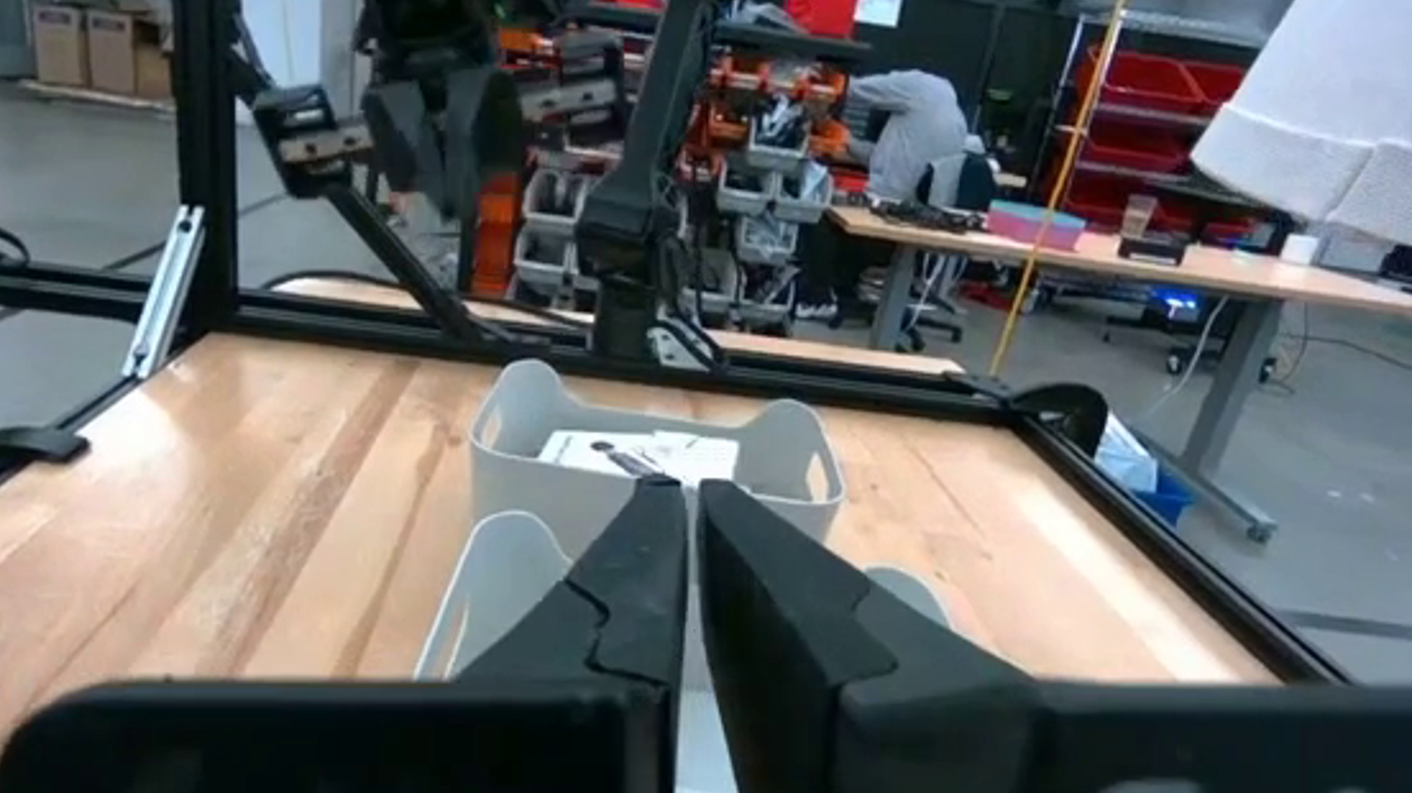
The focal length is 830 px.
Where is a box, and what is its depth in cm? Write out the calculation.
Position in the image: (60, 19)
Edge pixels: (60, 6), (60, 83)
Span in pixels = 83 - 6 = 77 px
True span ≈ 42.1 cm
Depth = focal length * true span / span in pixels = 830 * 42.1 / 77 = 453.8 cm
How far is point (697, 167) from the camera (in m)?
2.217
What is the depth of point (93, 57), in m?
4.761
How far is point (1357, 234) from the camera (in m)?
0.155
